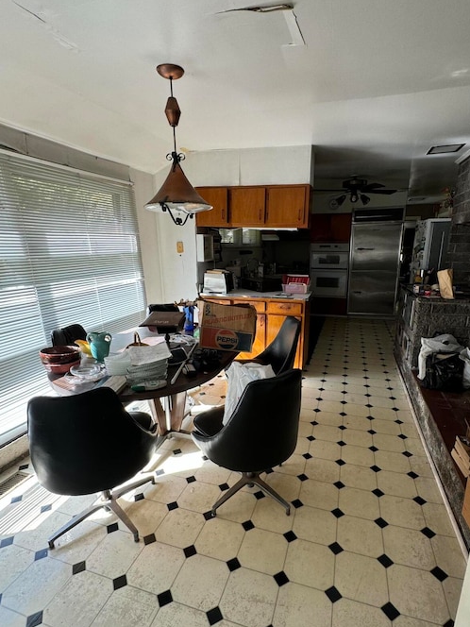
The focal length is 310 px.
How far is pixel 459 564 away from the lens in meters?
1.48

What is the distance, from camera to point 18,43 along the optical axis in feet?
5.97

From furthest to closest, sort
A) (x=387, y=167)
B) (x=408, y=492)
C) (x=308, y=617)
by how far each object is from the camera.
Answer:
1. (x=387, y=167)
2. (x=408, y=492)
3. (x=308, y=617)

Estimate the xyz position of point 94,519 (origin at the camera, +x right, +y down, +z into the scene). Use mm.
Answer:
(-869, 1292, 1881)

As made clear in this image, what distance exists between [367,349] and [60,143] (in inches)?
180

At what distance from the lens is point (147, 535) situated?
68.9 inches

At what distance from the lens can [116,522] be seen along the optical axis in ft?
6.11

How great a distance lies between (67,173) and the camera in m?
3.07

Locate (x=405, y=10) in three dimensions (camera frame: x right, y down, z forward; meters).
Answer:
(0.77, -1.36, 1.44)

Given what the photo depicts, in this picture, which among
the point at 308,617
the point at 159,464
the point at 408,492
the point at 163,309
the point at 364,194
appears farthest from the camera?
the point at 364,194

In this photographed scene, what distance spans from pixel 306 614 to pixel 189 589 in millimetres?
569

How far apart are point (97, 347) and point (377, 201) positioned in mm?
5828

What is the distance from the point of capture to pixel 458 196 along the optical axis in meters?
3.73

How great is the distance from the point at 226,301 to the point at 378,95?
253 cm

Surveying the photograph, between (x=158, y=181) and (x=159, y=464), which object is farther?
(x=158, y=181)

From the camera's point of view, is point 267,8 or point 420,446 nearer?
point 267,8

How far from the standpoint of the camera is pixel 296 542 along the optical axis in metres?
1.66

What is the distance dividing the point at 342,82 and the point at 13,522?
3.53 m

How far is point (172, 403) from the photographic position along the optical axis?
2.59 m

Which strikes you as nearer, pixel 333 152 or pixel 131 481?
pixel 131 481

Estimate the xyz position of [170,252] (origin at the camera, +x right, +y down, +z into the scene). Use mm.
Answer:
(-882, -818, 4356)

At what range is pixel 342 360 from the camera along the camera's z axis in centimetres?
431

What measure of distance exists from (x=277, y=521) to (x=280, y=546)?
0.15m
